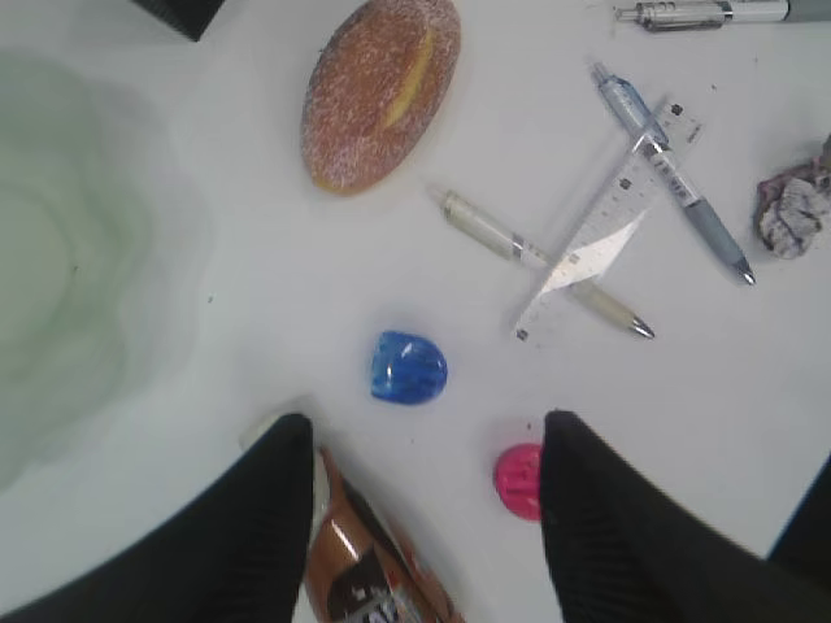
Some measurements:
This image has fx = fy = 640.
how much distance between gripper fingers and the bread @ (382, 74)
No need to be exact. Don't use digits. Twenty-three centimetres
